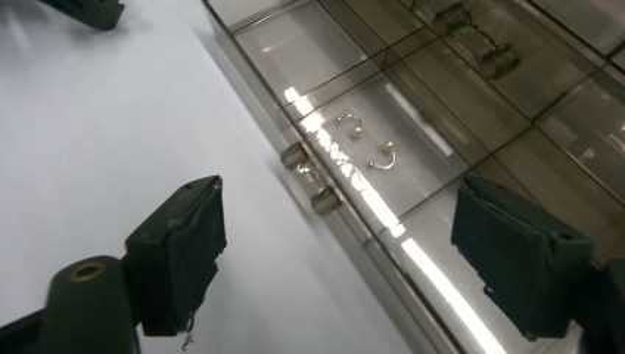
What's the distance to the pulled-out bottom drawer at (295,50) from the camera position? -> The depth is 0.186 m.
Can you estimate how far the pulled-out bottom drawer at (295,50) is from the point at (87,250)? -> Roughly 0.147 m in a straight line.
what depth is the point at (437,152) at -> About 0.161 m from the camera.
Roughly how much farther back than the point at (456,162) is the point at (159,71)? -> Just about 0.024 m.
Compute the depth of the point at (87,250) in camera coordinates. -> Estimated at 0.145 m.
